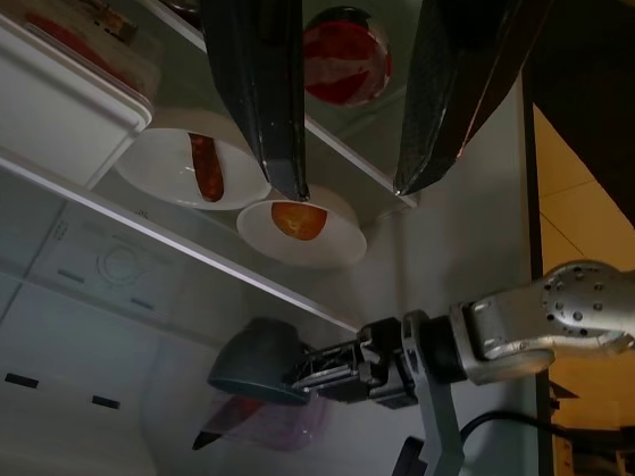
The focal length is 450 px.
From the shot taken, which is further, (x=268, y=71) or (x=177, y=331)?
(x=177, y=331)

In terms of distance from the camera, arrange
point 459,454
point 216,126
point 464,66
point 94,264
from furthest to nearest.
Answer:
1. point 94,264
2. point 216,126
3. point 459,454
4. point 464,66

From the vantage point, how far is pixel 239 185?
1.773 feet

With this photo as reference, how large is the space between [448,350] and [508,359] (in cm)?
3.9

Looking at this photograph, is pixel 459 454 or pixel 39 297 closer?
pixel 459 454

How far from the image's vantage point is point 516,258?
0.461 meters

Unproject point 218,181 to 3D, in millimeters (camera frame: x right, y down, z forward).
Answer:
(-118, -68, 537)

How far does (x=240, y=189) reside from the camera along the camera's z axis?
1.782ft

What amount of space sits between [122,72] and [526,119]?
1.484 ft

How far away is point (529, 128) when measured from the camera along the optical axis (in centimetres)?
54.4

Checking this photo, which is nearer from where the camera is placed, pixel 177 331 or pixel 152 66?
pixel 152 66

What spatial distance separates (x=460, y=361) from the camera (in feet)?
1.008

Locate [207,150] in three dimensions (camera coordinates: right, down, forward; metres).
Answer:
(-0.124, -0.098, 0.505)

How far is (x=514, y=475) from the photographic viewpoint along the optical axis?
369mm

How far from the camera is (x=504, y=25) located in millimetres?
64

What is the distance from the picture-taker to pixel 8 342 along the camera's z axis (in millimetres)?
512

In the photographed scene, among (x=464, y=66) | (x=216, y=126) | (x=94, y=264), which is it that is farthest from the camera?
(x=94, y=264)

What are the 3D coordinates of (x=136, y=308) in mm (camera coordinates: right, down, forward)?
(-251, 98, 617)

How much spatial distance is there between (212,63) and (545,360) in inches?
11.77

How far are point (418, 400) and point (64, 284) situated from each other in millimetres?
473

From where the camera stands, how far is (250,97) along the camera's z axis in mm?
73

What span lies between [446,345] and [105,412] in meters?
0.459
